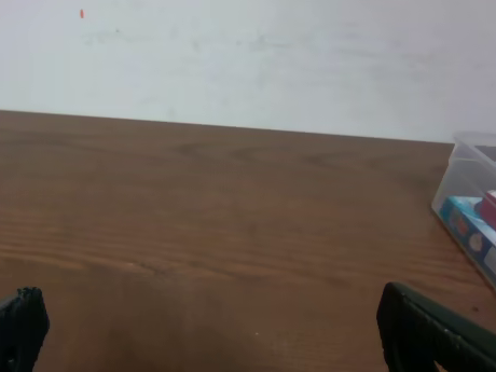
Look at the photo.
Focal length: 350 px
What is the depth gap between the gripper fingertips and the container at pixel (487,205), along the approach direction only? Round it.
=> Around 24 cm
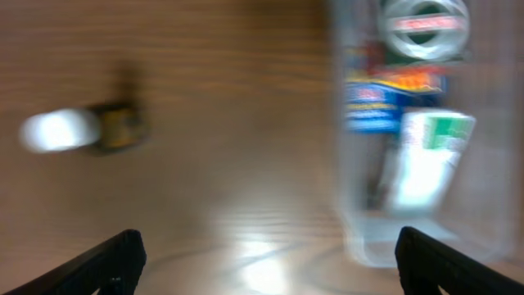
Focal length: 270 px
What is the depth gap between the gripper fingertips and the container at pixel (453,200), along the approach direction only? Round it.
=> Around 19 cm
